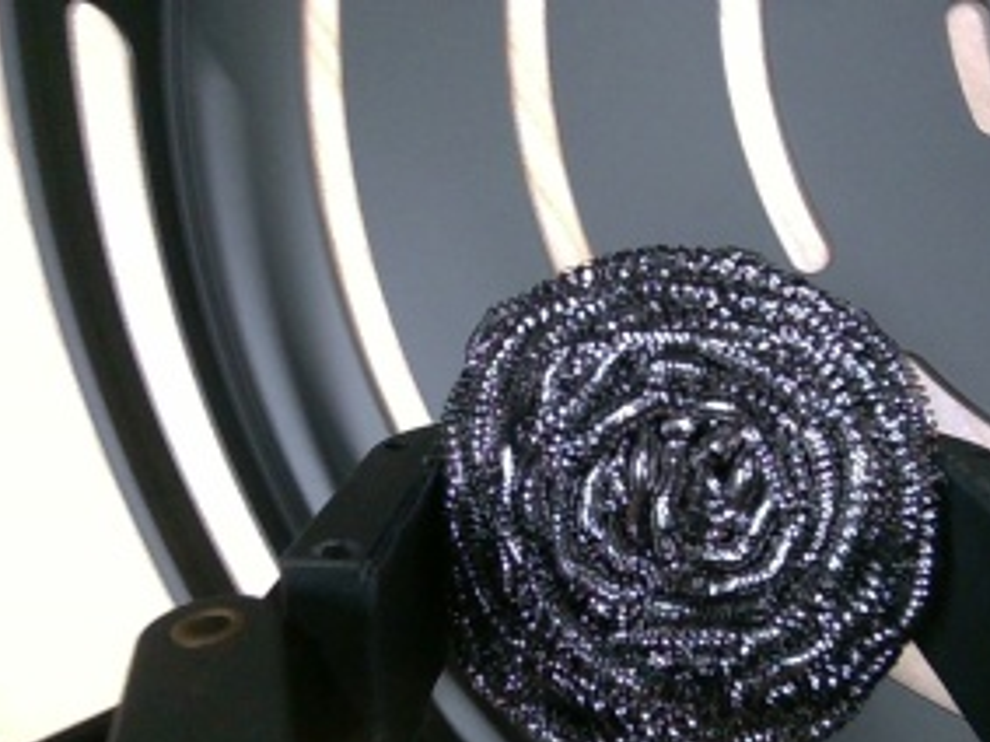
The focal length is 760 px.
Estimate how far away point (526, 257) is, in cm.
14.2
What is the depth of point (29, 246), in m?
0.153
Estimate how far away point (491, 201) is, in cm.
14.2
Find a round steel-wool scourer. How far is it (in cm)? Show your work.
Pixel: (690, 439)
Opposite edges: (449, 509), (935, 509)
Apparent span = 935 - 449 = 486 px
True span ~ 4.6 cm
Depth = focal length * true span / apparent span = 760 * 4.6 / 486 = 7.2 cm
